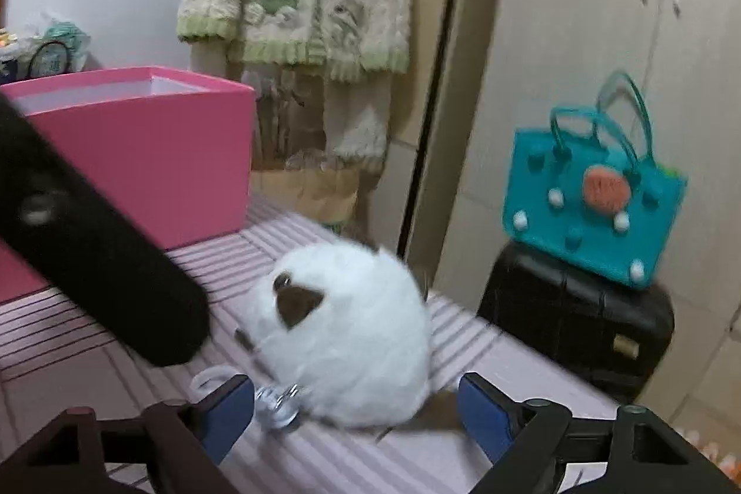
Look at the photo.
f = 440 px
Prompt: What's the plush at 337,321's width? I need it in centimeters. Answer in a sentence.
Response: A gripper closing on the plush at 337,321 needs an opening of about 7.7 cm.

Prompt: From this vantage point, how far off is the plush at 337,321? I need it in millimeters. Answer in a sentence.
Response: Relative to the camera, the plush at 337,321 sits at a depth of 165 mm.

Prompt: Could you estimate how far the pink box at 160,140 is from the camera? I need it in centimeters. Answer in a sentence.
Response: From the lens, the pink box at 160,140 is about 24.4 cm away.

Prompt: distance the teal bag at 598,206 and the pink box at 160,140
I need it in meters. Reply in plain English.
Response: Straight-line distance, the teal bag at 598,206 to the pink box at 160,140: 0.632 m.

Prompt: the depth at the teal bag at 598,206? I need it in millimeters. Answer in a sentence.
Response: The distance between the lens and the teal bag at 598,206 is 615 mm.

